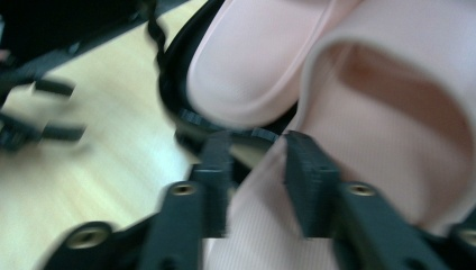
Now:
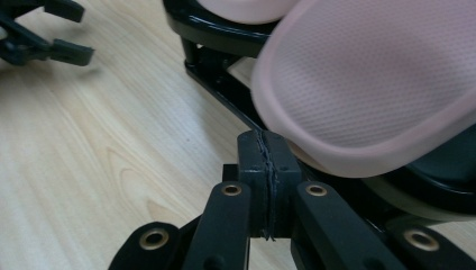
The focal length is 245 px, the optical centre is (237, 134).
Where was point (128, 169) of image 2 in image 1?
hidden
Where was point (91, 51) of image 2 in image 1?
[82, 130]
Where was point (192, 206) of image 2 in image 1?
out of view
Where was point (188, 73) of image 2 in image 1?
[178, 146]
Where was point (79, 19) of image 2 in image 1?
[70, 95]
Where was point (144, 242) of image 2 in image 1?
on the gripper
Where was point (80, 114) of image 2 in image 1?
[73, 193]
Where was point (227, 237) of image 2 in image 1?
on the gripper
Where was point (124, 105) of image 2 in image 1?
[118, 181]
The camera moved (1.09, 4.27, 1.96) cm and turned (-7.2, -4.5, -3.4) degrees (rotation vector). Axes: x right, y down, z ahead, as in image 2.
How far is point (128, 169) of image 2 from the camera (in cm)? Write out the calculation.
Match in image 1: hidden, so can't triangulate
Depth by eye ~ 23.5 cm
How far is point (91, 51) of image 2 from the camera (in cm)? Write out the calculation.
Match in image 1: (82, 130)
Lens distortion: small
Without the rotation = (82, 130) rotated by (7.2, 4.5, 3.4) degrees = (107, 91)
Disparity in y = 91 - 51 = 40 px
Pixels from centre = 91 - 134 = -43 px
Depth = (focal length * move down - pixels from centre * move ahead) / disparity = (245 * 4.27 - (-43) * 1.96) / 40 = (1046.15 - (-84.28)) / 40 = 1130.43 / 40 = 28.3 cm
